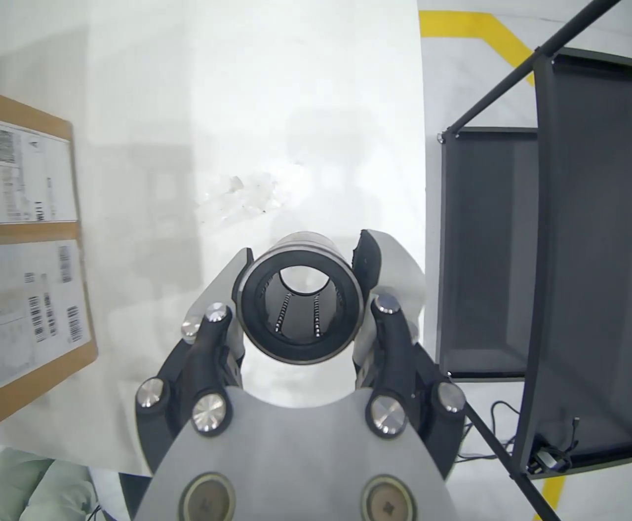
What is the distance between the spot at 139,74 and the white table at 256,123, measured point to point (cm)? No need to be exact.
~12 centimeters
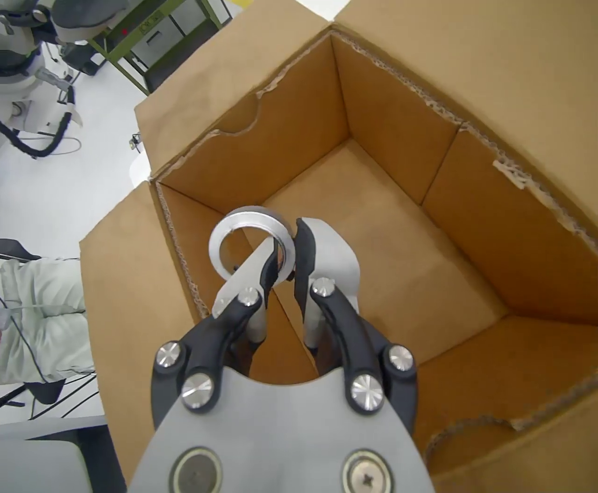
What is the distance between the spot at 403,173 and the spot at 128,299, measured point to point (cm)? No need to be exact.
~31 centimeters
